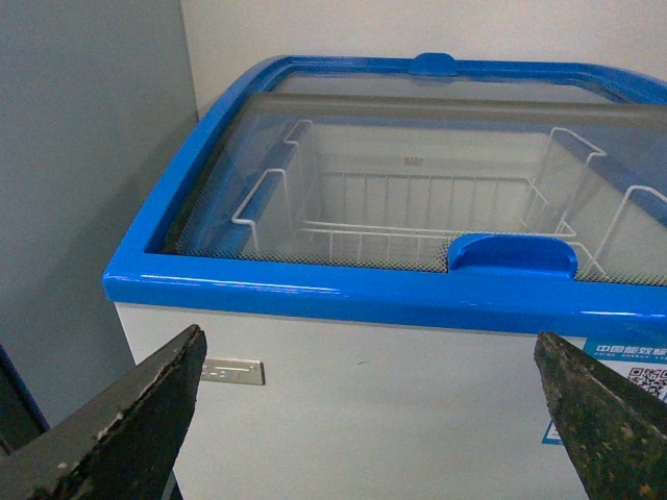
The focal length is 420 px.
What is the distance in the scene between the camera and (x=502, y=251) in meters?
0.268

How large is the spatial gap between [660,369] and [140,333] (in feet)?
1.148

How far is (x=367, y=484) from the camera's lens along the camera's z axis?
1.177 ft

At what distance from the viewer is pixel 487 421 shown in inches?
11.91

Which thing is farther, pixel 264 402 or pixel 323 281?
pixel 264 402

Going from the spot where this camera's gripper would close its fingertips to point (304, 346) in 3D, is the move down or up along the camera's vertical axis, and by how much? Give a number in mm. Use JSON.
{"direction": "down", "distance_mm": 41}

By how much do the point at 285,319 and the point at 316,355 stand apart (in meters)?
0.037

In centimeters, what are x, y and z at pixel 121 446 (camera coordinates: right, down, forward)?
(-3.4, 3.1, 6.7)

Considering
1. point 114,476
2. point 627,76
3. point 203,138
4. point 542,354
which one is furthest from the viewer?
point 627,76

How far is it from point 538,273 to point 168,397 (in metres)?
0.251

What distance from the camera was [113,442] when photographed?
0.065m

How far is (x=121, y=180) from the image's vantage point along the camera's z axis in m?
0.551

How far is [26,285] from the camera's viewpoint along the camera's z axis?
40.4 cm

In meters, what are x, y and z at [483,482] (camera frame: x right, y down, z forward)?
(0.124, 0.188, 0.340)

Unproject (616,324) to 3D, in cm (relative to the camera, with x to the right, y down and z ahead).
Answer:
(17.0, 4.1, 24.7)

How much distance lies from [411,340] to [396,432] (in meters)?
0.095

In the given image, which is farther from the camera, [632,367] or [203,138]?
[203,138]

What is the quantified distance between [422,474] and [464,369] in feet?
0.407

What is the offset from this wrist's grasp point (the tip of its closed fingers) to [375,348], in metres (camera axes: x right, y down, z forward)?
(0.020, 0.041, 0.177)

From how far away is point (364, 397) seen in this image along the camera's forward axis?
304mm

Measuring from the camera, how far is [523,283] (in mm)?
258

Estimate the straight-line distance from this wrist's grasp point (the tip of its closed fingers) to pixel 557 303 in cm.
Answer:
19.2

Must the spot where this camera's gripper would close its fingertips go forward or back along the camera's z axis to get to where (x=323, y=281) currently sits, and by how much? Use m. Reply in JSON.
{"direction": "forward", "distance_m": 0.160}

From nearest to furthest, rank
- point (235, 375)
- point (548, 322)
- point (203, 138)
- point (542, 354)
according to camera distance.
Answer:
point (542, 354)
point (548, 322)
point (235, 375)
point (203, 138)

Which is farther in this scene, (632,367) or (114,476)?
(632,367)

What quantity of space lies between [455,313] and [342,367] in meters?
0.089

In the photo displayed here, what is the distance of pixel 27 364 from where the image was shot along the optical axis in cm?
41.0
